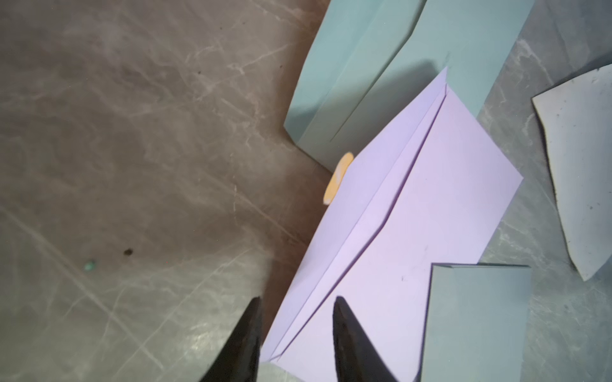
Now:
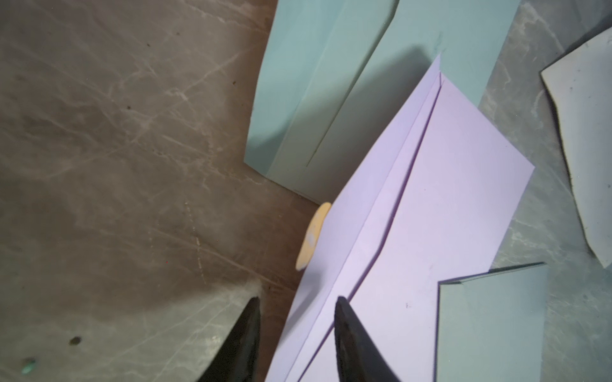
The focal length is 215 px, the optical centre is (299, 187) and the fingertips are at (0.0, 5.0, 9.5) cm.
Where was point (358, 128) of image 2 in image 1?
[374, 118]
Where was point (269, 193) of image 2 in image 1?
[297, 159]
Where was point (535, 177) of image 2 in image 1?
[524, 187]
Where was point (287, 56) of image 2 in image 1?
[326, 51]
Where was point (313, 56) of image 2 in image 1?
[344, 56]
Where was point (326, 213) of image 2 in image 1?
[345, 170]
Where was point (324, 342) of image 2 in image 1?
[326, 300]
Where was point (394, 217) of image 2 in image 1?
[397, 199]
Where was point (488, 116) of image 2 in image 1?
[485, 128]
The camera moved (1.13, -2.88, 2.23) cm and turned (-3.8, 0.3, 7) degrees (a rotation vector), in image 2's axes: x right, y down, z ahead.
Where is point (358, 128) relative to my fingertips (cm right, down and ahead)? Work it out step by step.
Same point in image 1: (374, 118)
Lens distortion: small
Without the rotation = (374, 118) rotated by (3.8, -0.3, -7) degrees = (365, 93)
Parallax in y = 93 - 128 = -35 px
Pixels from centre = 93 - 187 = -94 px
Depth = (focal length * move down - pixels from centre * move ahead) / parallax = (215 * (-2.88) - (-94) * 2.23) / (-35) = (-619.2 - (-209.62)) / (-35) = -409.58 / (-35) = 11.7 cm
Right of the camera ≈ 3.2 cm
Down from the camera ≈ -3.0 cm
Offset = (right, down, depth) - fingertips = (3.2, -3.0, 11.7) - (0.0, 5.0, 9.5) = (3.2, -8.0, 2.2) cm
Between the fingers? no
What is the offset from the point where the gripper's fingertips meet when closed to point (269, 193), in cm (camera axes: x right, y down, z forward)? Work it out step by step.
Same point in image 1: (297, 159)
Lens distortion: small
Without the rotation = (297, 159) rotated by (3.8, -0.3, -7) degrees = (292, 145)
Parallax in y = 145 - 193 = -48 px
Pixels from centre = 145 - 187 = -42 px
Depth = (focal length * move down - pixels from centre * move ahead) / parallax = (215 * (-2.88) - (-42) * 2.23) / (-48) = (-619.2 - (-93.66)) / (-48) = -525.54 / (-48) = 10.9 cm
Right of the camera = (x - centre x) * depth / focal length = (269 - 299) * 10.9 / 215 = -1.5 cm
Down from the camera = (y - centre y) * depth / focal length = (193 - 187) * 10.9 / 215 = 0.3 cm
Offset = (right, down, depth) - fingertips = (-1.5, 0.3, 10.9) - (0.0, 5.0, 9.5) = (-1.5, -4.7, 1.4) cm
Between the fingers? no
